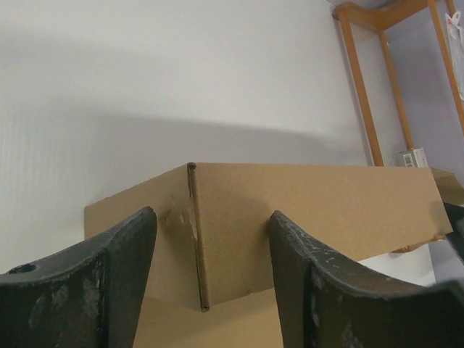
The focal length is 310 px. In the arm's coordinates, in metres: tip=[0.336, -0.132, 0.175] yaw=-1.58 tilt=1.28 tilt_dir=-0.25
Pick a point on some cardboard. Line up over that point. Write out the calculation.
Cardboard: at (213, 201)
Spot straight below the gripper: (211, 212)
Error right in the image ~ -0.008 m
Error up in the image ~ 0.002 m
Image right, in the arm's axes = (cos(yaw), sin(yaw)) = (cos(-1.58), sin(-1.58)) = (-0.009, -1.000)
Image up, in the arm's axes = (-sin(yaw), cos(yaw)) = (1.000, -0.009)
Move = error right * image right + error up * image up = -0.008 * (-0.009, -1.000) + 0.002 * (1.000, -0.009) = (0.002, 0.008) m
New position = tip + move = (0.336, -0.132) + (0.002, 0.008) = (0.338, -0.124) m
Distance to move = sqrt(0.002**2 + 0.008**2) = 0.008 m
Already lined up (within 0.02 m)? 0.008 < 0.02, so yes
